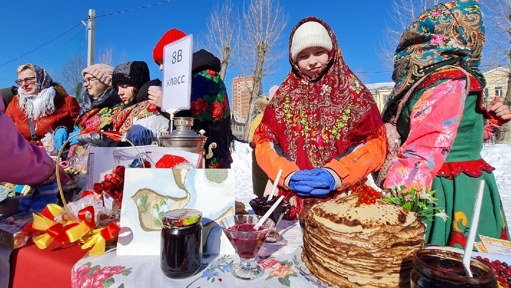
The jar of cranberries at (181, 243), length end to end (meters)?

0.123

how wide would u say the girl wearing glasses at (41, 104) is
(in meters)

0.386

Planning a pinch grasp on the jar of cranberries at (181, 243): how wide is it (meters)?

0.073

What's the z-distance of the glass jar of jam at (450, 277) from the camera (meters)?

0.422

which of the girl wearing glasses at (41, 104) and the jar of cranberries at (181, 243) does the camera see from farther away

girl wearing glasses

